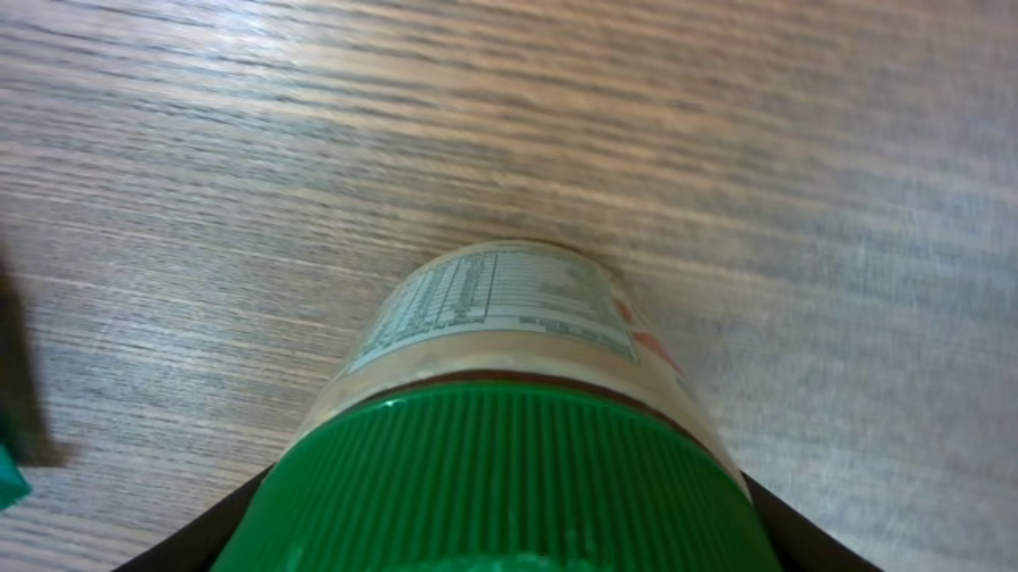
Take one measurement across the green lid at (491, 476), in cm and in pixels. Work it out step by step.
True span: about 5.9 cm
Edges: (266, 476), (729, 476)
Span in the image = 729 - 266 = 463 px
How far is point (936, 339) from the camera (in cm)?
11.6
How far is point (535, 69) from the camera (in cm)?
10.1
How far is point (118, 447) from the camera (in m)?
0.138
